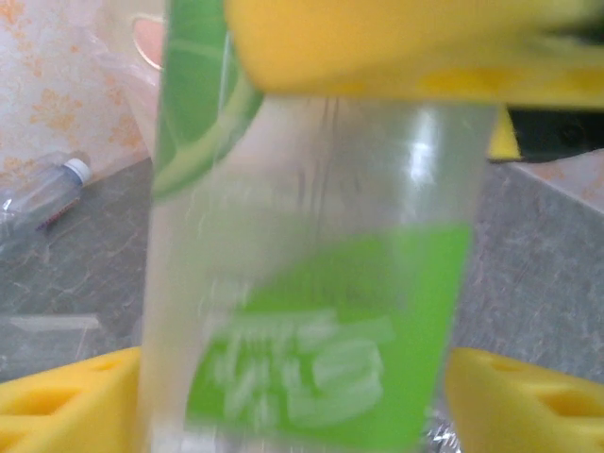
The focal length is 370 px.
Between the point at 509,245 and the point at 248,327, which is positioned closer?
the point at 248,327

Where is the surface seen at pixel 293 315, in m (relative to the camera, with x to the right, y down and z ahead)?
(-0.001, 0.015, 0.061)

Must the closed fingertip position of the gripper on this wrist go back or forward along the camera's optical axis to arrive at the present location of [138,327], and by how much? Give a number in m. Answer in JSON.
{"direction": "forward", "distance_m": 0.279}

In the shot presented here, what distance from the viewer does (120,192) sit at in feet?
1.62

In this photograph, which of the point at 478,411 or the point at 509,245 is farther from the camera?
the point at 509,245

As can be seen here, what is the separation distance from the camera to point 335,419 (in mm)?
64

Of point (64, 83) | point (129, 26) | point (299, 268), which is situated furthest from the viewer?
point (64, 83)

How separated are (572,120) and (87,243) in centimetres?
46.8

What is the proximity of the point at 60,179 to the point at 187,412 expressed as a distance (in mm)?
478

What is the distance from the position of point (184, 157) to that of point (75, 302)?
1.313 ft

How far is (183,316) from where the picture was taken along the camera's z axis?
0.07m

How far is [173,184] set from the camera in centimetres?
6.3

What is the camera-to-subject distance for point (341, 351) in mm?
63

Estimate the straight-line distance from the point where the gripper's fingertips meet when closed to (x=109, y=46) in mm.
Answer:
212

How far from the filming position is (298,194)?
0.06 metres

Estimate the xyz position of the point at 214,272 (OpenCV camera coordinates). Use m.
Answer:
(-0.014, 0.007, 0.062)

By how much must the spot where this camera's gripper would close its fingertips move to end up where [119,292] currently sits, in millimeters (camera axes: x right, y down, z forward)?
(-193, 35, 304)

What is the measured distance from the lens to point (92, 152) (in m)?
0.50

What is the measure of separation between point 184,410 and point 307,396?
2.3 cm

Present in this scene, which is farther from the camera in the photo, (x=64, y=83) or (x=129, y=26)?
(x=64, y=83)

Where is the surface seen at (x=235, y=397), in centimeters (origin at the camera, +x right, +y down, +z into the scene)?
(-1.1, 3.0, 6.4)

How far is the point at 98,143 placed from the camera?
0.50 meters

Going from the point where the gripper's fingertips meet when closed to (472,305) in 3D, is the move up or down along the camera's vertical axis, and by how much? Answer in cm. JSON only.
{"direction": "down", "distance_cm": 5.2}

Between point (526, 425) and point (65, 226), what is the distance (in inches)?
19.96

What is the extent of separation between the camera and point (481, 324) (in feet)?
1.29

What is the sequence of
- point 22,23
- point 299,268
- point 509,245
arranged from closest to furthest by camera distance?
point 299,268, point 22,23, point 509,245

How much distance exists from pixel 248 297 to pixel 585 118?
0.332ft
